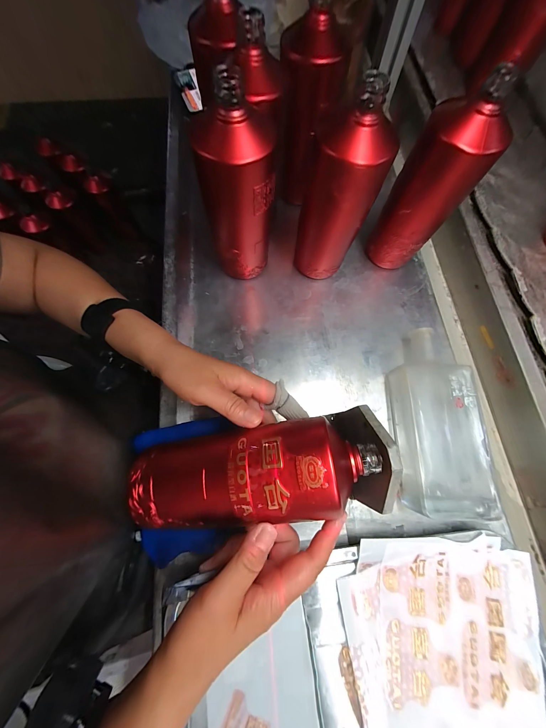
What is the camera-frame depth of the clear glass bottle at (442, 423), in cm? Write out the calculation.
Opposite edges: (417, 329), (455, 519)
True size parallel to the image plane ≈ 24.7 cm
Apparent size = sqrt((455 - 417)^2 + (519 - 329)^2) = 194 px
Focal length ≈ 250 px
Depth = focal length * true size / apparent size = 250 * 24.7 / 194 = 31.8 cm
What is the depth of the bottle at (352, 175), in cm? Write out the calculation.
Opposite edges: (388, 76), (296, 269)
True size parallel to the image plane ≈ 27.0 cm
Apparent size = sqrt((388 - 296)^2 + (269 - 76)^2) = 214 px
Depth = focal length * true size / apparent size = 250 * 27.0 / 214 = 31.5 cm
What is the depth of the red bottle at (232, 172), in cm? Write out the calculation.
Opposite edges: (232, 65), (232, 278)
True size parallel to the image plane ≈ 26.2 cm
Apparent size = 278 - 65 = 213 px
Depth = focal length * true size / apparent size = 250 * 26.2 / 213 = 30.8 cm
